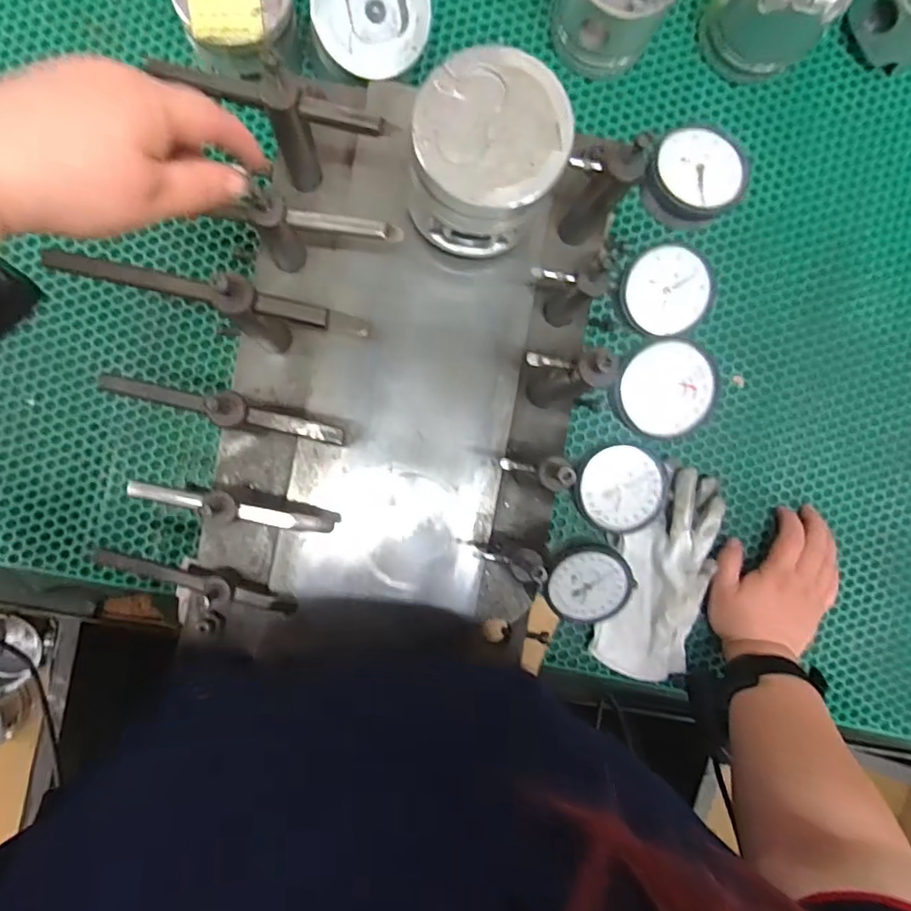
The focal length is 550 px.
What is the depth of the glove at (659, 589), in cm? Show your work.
Opposite edges: (692, 467), (629, 678)
True size ~ 20.8 cm
Size in the image = sqrt((692 - 629)**2 + (678 - 467)**2) = 220 px
Depth = focal length * true size / size in the image = 550 * 20.8 / 220 = 52.0 cm
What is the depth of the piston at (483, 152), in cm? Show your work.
Opposite edges: (492, 45), (492, 258)
True size ~ 13.5 cm
Size in the image = 258 - 45 = 213 px
Depth = focal length * true size / size in the image = 550 * 13.5 / 213 = 34.9 cm
